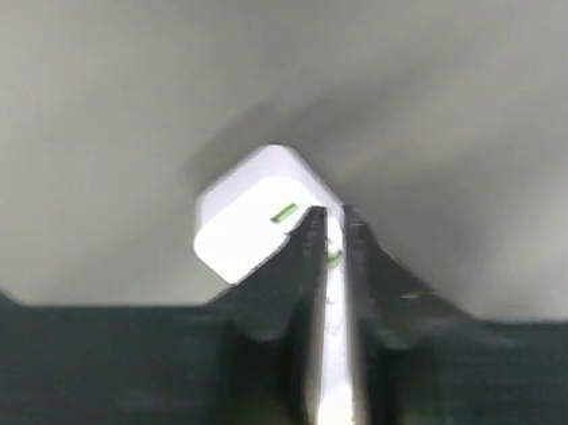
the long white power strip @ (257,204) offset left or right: 1in left
